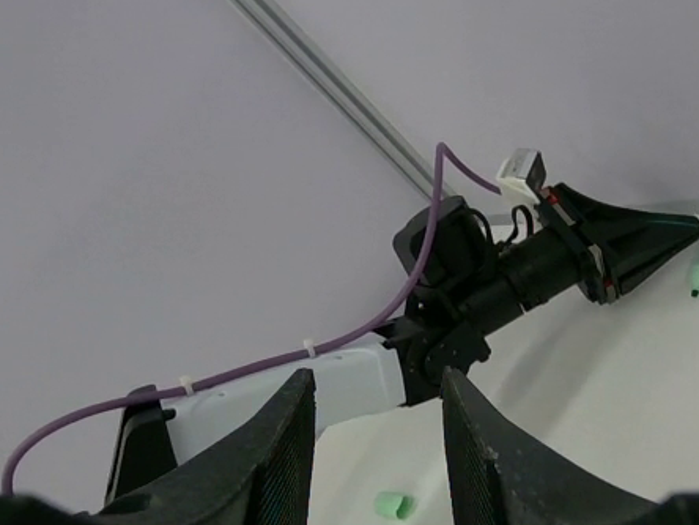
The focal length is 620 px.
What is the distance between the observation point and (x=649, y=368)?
46.9 centimetres

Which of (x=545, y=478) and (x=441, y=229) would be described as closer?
(x=545, y=478)

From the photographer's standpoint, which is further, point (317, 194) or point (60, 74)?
point (317, 194)

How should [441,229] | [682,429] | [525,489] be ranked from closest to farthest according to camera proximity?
[525,489] → [682,429] → [441,229]

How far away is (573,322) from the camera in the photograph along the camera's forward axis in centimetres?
57.5

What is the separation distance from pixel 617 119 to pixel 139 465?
0.50 metres

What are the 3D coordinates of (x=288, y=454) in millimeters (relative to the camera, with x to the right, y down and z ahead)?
(-10, 31, 99)

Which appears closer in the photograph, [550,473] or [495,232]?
[550,473]

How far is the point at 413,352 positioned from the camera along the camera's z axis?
483mm

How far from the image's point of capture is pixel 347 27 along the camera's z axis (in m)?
0.74

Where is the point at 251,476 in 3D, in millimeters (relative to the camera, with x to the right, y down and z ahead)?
(-14, 30, 85)

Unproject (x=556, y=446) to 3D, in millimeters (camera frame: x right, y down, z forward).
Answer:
(170, 151, 486)

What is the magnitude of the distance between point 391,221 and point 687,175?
421mm

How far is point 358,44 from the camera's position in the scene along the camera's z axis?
75.8 cm

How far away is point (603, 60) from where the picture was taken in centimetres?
52.8

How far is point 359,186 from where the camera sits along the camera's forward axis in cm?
88.0

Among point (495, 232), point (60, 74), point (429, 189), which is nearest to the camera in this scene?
point (60, 74)

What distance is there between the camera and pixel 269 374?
0.46m

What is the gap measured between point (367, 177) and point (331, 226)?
0.09 meters

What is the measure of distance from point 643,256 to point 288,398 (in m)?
0.44

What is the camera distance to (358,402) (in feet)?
1.55

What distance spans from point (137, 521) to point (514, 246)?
1.616 ft

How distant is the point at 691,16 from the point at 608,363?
27.4 centimetres
